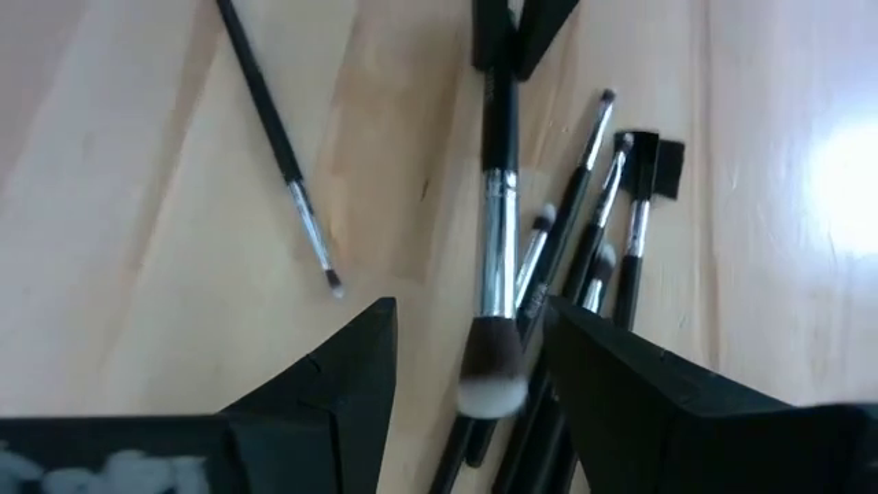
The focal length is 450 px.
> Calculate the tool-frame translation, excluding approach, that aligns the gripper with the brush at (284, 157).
Left by 6.1 centimeters / up by 3.1 centimeters.
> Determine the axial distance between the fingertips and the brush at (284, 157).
Around 5.4 centimeters.
